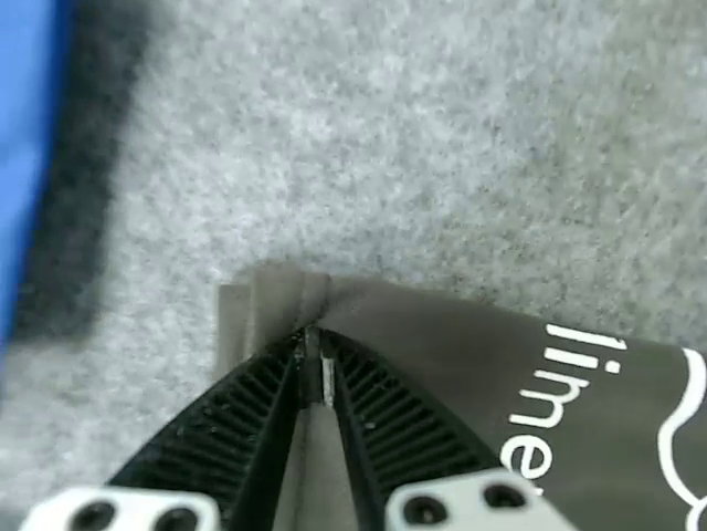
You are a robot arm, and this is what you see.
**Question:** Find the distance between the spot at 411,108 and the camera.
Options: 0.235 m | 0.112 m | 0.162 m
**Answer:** 0.112 m

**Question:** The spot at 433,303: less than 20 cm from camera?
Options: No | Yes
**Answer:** Yes

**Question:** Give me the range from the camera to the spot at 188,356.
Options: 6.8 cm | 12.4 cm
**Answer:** 12.4 cm

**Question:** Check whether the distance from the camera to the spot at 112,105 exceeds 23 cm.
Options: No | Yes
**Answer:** No

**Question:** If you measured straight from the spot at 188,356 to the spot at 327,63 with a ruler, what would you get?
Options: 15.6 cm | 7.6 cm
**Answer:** 7.6 cm

